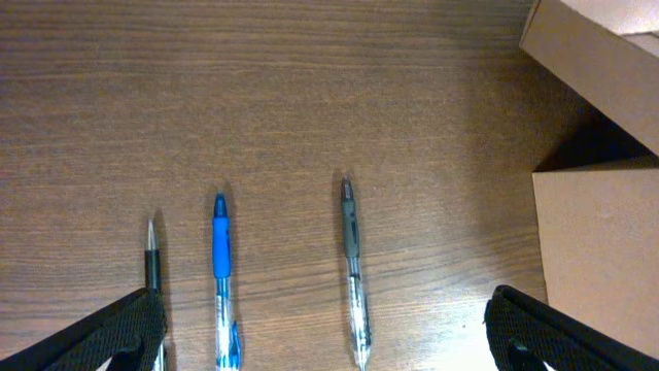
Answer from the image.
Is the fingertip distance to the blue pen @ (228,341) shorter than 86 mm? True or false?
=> False
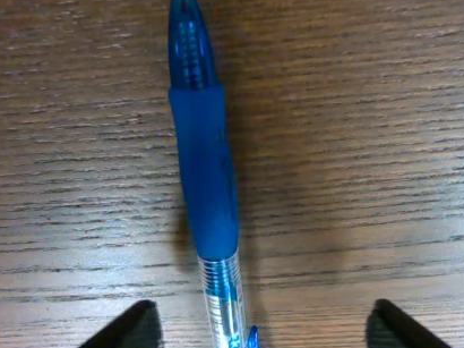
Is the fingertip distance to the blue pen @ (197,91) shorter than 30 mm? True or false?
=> False
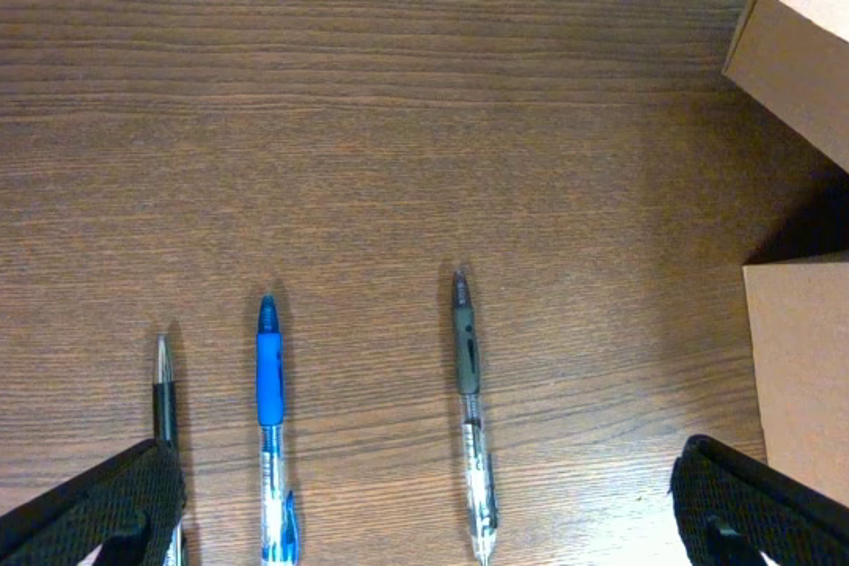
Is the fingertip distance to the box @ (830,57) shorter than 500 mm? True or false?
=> True
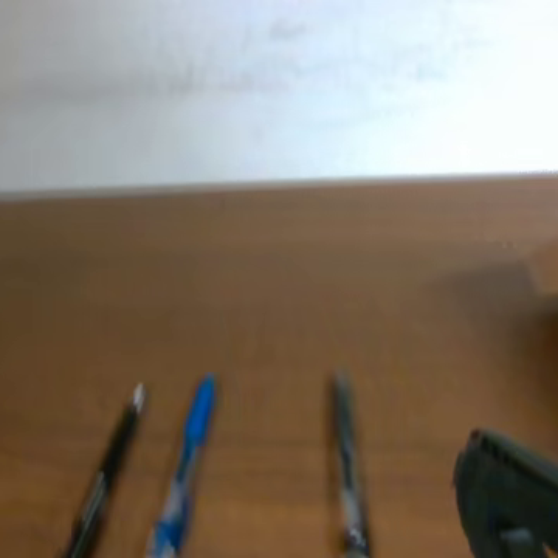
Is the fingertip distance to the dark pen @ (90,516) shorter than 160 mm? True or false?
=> False
